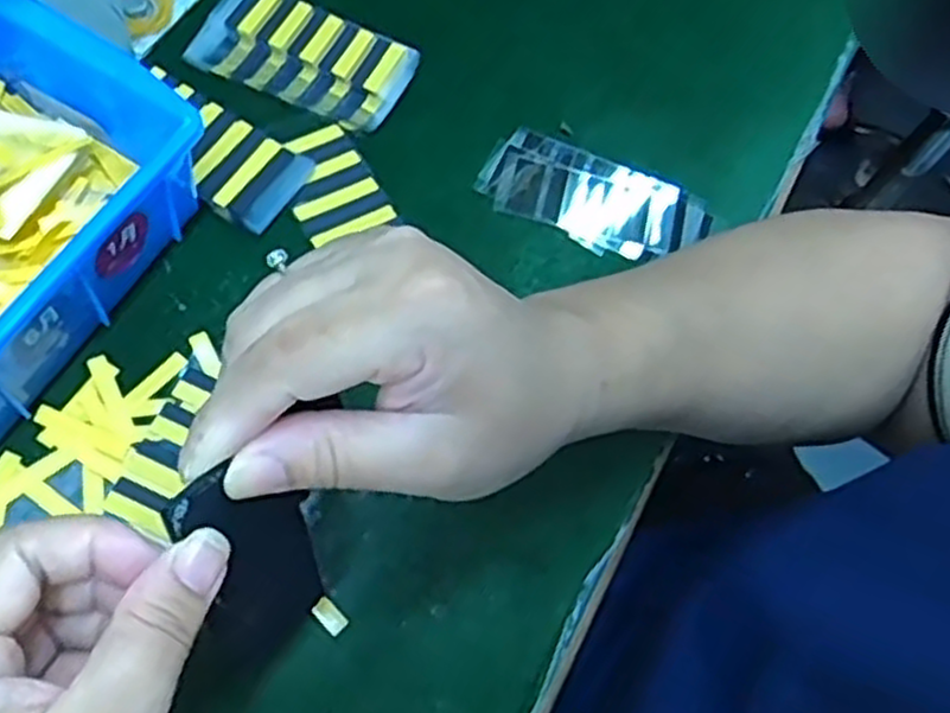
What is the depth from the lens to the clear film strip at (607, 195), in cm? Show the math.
Edge pixels: (492, 153), (706, 236)
Actual size across the view ≈ 10.6 cm
Apparent size = √((706 − 492)² + (236 − 153)²) = 230 px
Focal length ≈ 880 px
Depth = focal length × actual size ÷ apparent size = 880 × 10.6 ÷ 230 = 40.6 cm
